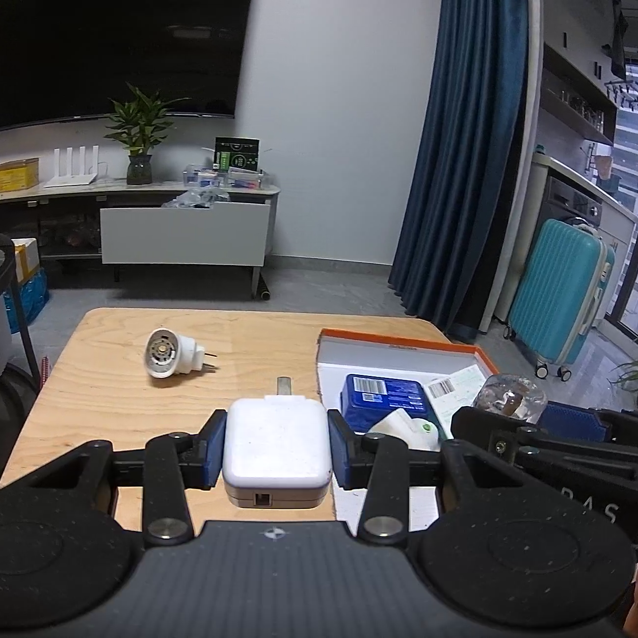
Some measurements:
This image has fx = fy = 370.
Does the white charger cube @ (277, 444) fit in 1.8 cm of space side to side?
Nope

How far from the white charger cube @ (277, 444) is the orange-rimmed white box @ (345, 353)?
33.0 cm

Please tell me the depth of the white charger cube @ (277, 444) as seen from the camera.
12.4 cm

